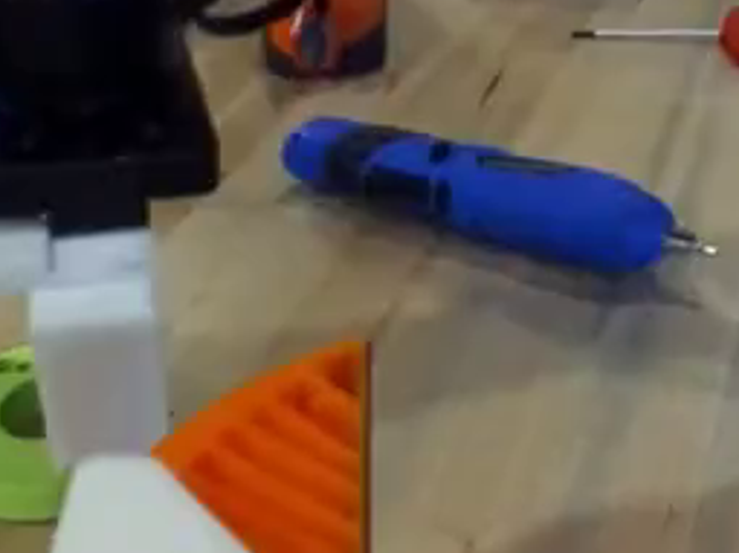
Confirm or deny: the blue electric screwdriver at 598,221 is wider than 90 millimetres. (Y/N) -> N
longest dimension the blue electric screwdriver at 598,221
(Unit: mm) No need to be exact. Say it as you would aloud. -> Two hundred twenty-one millimetres
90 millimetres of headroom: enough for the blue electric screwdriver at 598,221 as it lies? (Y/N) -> Y
